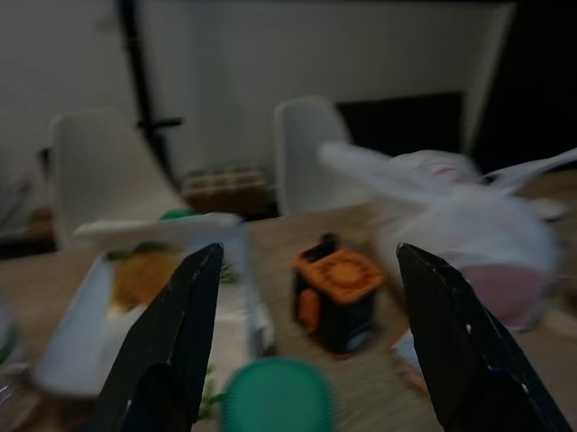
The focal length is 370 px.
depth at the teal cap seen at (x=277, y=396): 0.100 m
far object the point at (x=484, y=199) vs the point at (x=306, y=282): The point at (x=484, y=199)
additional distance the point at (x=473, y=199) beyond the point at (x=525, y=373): 0.357 m
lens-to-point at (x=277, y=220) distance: 0.597 m
